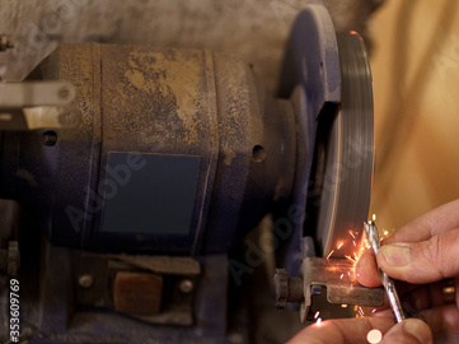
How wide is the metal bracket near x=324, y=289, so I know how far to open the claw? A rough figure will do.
4 centimetres, roughly.
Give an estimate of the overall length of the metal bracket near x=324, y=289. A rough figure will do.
Roughly 8 centimetres at its longest.
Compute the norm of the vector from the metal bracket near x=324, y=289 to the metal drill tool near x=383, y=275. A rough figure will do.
It comes to 5 centimetres.
